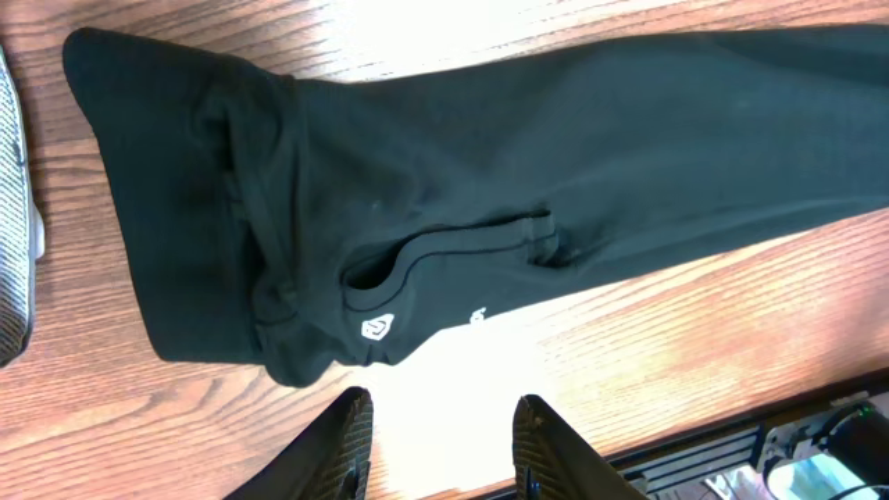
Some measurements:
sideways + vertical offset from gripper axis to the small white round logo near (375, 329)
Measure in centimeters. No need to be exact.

left by 4 centimeters; down by 9 centimeters

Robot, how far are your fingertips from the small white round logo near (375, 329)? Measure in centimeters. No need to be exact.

approximately 19 centimeters

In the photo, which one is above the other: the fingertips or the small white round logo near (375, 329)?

the small white round logo near (375, 329)

